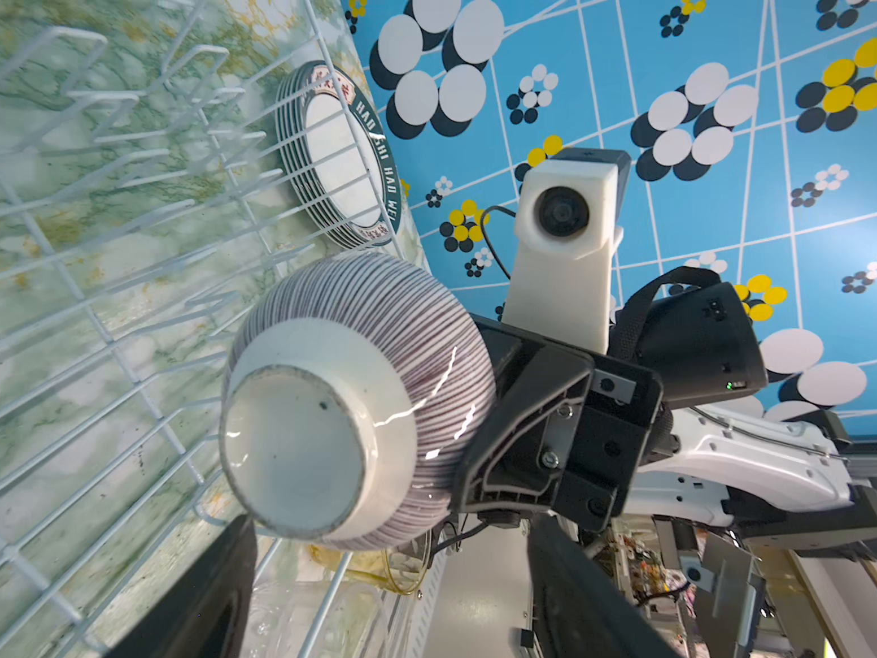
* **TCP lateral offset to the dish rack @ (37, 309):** 19.0 cm to the left
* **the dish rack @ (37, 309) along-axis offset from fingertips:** 12.6 cm
